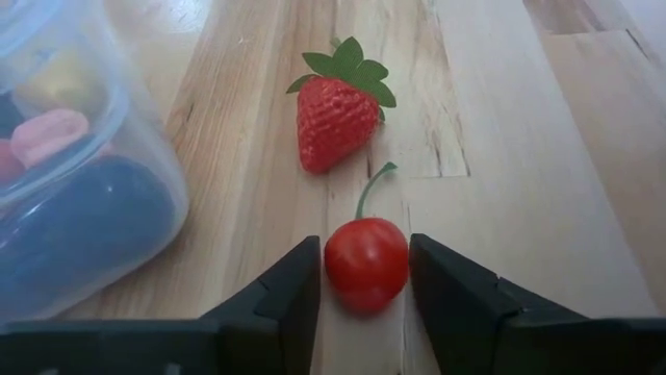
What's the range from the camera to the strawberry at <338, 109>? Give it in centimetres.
11.6 cm
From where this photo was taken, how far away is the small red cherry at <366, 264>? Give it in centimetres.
9.3 cm
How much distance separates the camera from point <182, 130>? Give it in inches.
6.0 in
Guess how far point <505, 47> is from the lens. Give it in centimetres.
15.9 cm
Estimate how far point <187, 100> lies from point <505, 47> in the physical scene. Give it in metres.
0.154 m
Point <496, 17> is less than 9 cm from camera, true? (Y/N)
N
